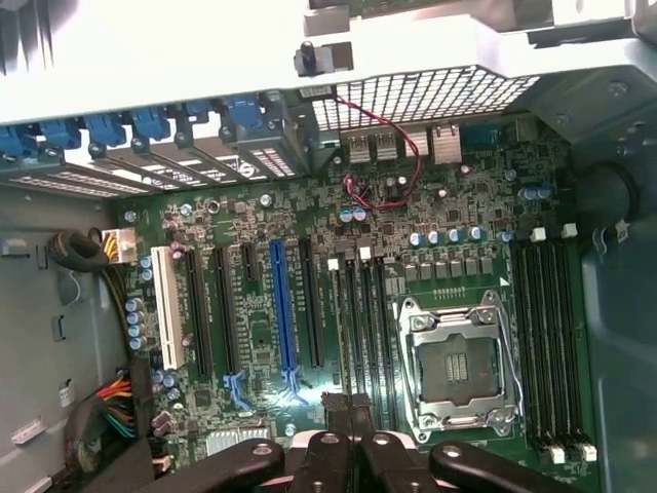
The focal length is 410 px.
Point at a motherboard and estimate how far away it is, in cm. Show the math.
Location: (281, 295)
Edges: (130, 344), (582, 301)
Size in the image = √((582 - 130)² + (344 - 301)²) = 454 px
Physical size ≈ 32.2 cm
Depth = focal length × physical size / size in the image = 410 × 32.2 / 454 = 29.1 cm
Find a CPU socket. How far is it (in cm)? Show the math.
Location: (462, 384)
Edges: (456, 309), (465, 427)
Size in the image = √((465 - 456)² + (427 - 309)²) = 118 px
Physical size ≈ 8.4 cm
Depth = focal length × physical size / size in the image = 410 × 8.4 / 118 = 29.2 cm
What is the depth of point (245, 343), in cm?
29.4
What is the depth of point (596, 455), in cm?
28.1
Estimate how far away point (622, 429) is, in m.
0.255
